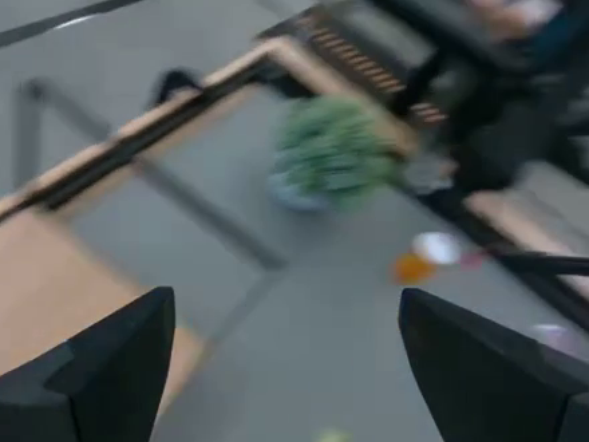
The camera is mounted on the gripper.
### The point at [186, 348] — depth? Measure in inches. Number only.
13.6

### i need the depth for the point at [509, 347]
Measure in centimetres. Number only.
7.6

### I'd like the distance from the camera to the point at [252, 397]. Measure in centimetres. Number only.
39.6

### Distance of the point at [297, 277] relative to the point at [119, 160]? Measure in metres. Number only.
0.242

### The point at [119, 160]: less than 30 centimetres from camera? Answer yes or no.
no

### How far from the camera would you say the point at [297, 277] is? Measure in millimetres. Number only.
504

